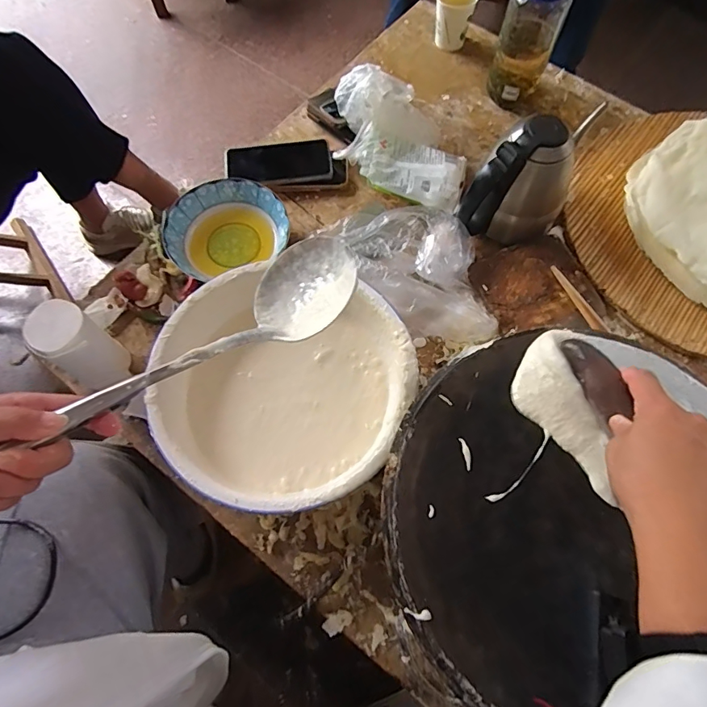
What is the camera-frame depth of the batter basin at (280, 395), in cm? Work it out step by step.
Opposite edges: (144, 393), (417, 392)
Physical size parallel to the image plane ~ 31.9 cm
Size in the image = sqrt((417 - 144)**2 + (393 - 392)**2) = 273 px
Focal length ~ 460 px
Distance = focal length * physical size / size in the image = 460 * 31.9 / 273 = 53.8 cm
